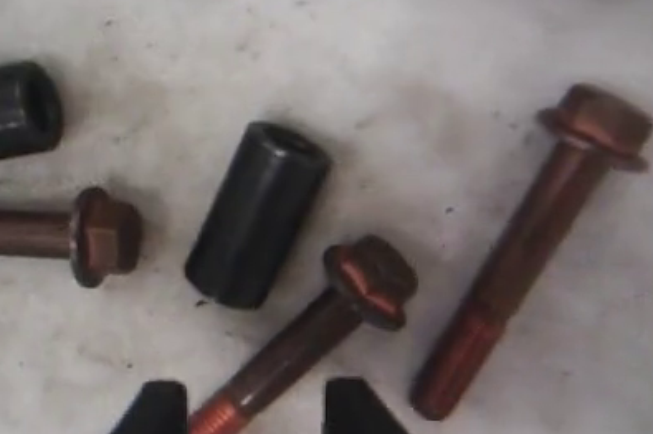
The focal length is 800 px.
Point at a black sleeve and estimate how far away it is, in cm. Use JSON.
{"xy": [260, 212], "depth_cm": 15.0}
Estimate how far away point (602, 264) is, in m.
0.162
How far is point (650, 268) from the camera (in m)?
0.162
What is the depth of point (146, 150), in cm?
16.5
